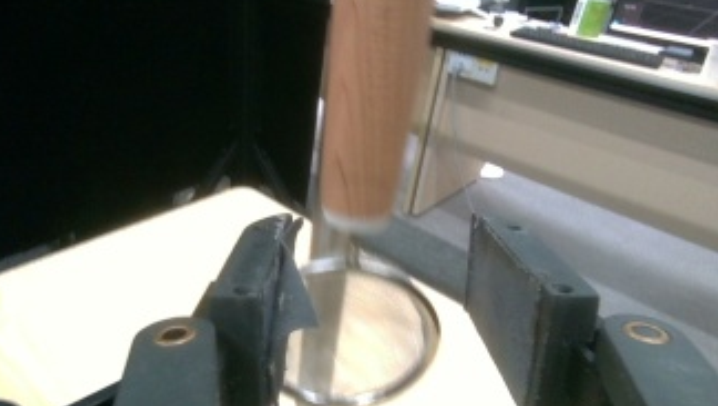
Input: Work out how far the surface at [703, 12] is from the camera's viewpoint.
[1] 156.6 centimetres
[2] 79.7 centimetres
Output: [1] 156.6 centimetres
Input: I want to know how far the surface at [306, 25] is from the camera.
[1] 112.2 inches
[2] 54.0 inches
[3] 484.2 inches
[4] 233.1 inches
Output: [2] 54.0 inches
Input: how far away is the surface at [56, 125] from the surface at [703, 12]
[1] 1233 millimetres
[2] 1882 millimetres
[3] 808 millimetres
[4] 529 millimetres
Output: [2] 1882 millimetres
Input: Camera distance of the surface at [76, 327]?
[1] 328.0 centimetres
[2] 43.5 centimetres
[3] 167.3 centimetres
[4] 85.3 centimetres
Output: [2] 43.5 centimetres
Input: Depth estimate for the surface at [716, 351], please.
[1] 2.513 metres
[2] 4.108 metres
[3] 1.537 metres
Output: [3] 1.537 metres
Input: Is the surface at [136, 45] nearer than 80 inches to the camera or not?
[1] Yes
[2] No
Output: [1] Yes
